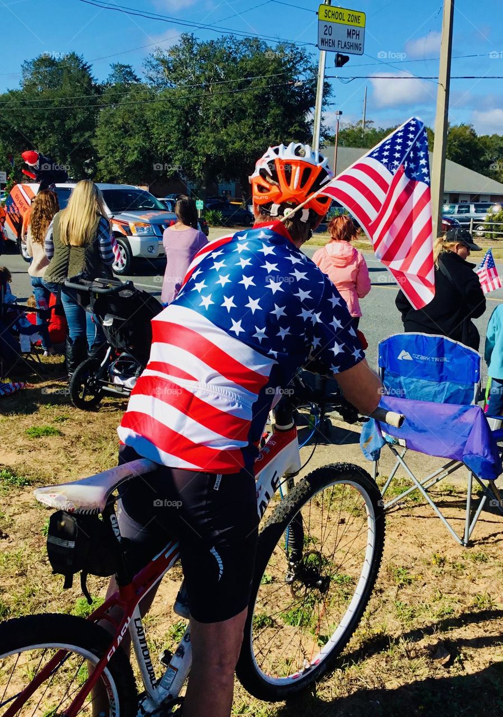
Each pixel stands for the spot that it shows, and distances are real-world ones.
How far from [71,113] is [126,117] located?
461 inches

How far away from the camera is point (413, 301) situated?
2.54 m

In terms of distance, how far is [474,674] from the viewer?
9.18ft

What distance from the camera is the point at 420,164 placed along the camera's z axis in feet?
8.63

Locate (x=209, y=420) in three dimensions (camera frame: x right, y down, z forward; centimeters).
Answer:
(-12, 18, 178)

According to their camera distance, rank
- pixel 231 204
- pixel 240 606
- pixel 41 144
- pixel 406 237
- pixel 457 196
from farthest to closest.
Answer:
pixel 457 196 → pixel 41 144 → pixel 231 204 → pixel 406 237 → pixel 240 606

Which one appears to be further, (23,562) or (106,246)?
(106,246)

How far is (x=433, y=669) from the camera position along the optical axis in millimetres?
2832

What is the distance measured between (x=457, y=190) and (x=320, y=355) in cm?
6811

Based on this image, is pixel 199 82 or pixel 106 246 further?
pixel 199 82

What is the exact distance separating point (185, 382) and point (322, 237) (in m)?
32.1

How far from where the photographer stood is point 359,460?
5043 millimetres

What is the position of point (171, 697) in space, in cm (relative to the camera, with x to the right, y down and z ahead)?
(-27, 116, 208)

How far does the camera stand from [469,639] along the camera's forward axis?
9.93 feet

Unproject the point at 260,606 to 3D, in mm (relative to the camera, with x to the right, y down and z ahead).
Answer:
(44, 1194, 2928)

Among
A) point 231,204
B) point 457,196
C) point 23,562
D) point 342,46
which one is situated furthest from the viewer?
point 457,196

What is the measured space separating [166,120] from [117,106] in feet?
20.6

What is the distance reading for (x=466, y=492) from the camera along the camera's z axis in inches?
182

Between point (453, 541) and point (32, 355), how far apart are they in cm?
548

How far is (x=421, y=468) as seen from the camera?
16.0ft

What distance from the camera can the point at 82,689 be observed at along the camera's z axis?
5.93 ft

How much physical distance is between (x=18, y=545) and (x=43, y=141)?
57.6 metres

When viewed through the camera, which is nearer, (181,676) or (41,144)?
(181,676)
